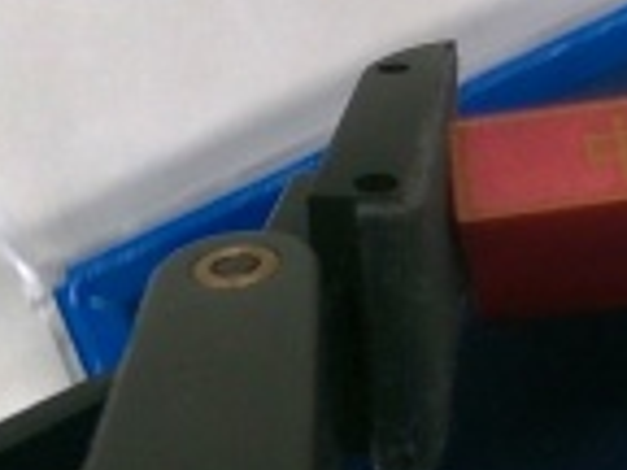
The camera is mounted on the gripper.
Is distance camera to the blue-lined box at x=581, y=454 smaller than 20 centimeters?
Yes
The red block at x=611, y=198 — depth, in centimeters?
It's roughly 9.1 centimeters from the lens.
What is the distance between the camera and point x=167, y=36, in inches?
Estimated at 7.1 inches.
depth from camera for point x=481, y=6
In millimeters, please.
Maybe 172 millimeters.
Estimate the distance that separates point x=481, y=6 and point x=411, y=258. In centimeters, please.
About 10.2 centimeters apart.
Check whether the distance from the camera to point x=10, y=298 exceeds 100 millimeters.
Yes
